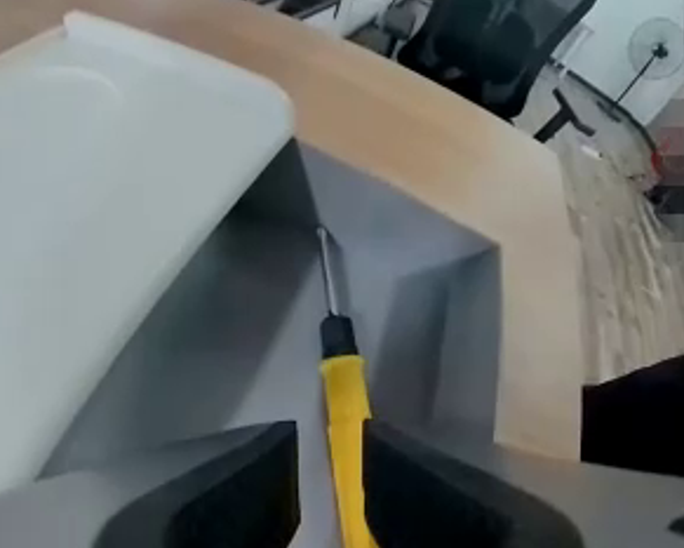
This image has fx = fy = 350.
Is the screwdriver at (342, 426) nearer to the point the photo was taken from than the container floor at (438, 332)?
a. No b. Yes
b

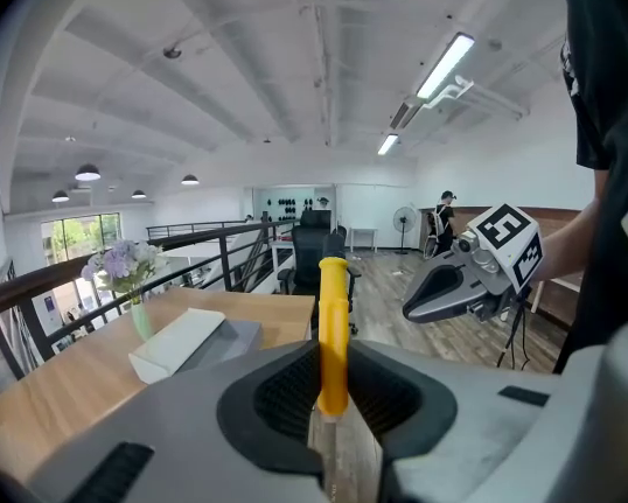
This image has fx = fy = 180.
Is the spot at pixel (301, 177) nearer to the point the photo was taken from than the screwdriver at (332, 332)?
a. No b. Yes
a

